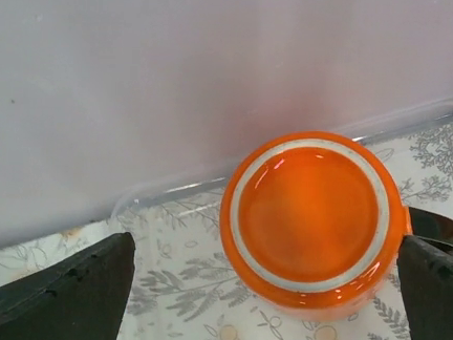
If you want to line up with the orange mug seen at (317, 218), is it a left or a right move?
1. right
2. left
1.
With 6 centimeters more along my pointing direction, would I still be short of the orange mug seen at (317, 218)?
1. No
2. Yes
1.
